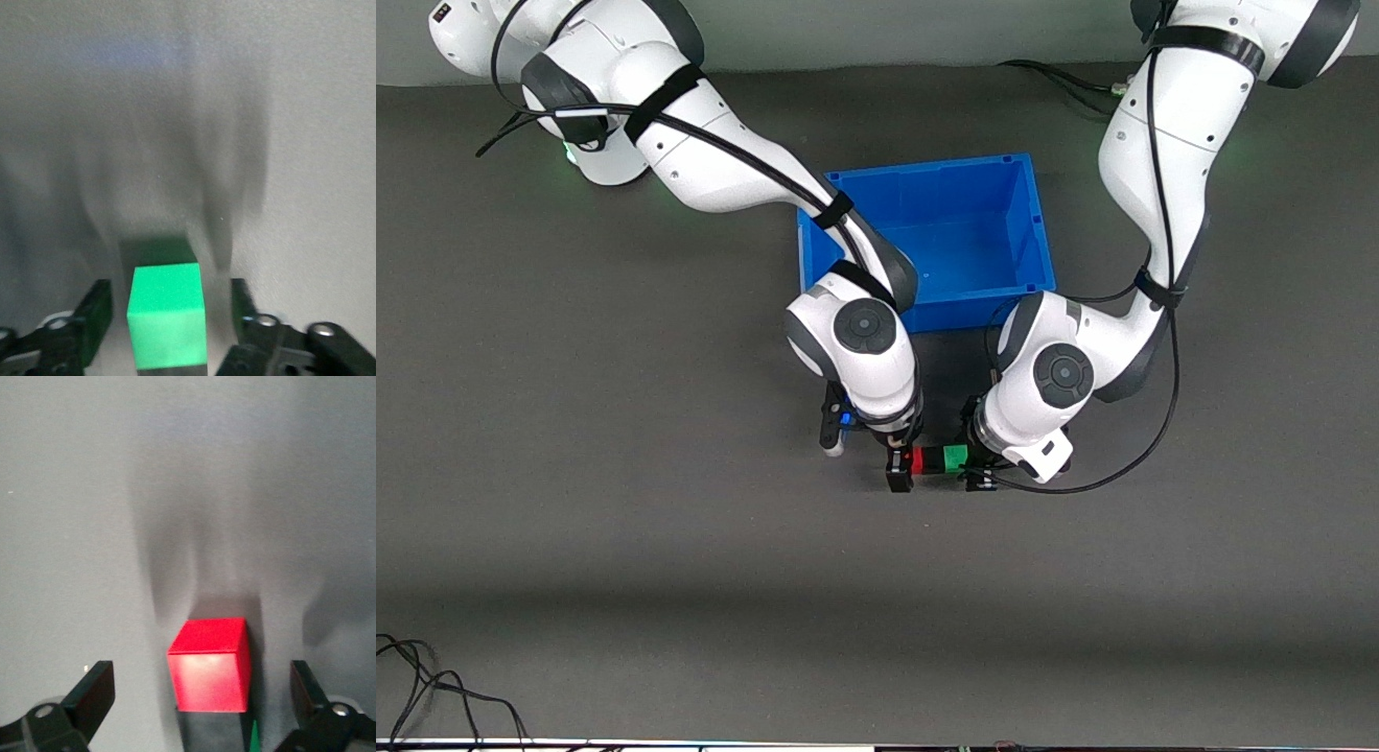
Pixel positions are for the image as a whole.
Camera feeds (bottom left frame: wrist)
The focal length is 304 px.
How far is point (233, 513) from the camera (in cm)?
16.0
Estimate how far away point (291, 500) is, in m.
0.153
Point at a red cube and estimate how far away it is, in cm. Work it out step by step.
Pixel: (208, 665)
Edge pixels: (209, 619), (209, 712)
Size in pixels = 712 − 619 = 93 px
Actual size ≈ 4.8 cm
Depth = focal length × actual size / size in pixels = 304 × 4.8 / 93 = 15.7 cm
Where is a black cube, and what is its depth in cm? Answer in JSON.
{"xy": [211, 732], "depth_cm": 17.4}
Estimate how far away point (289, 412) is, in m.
0.144
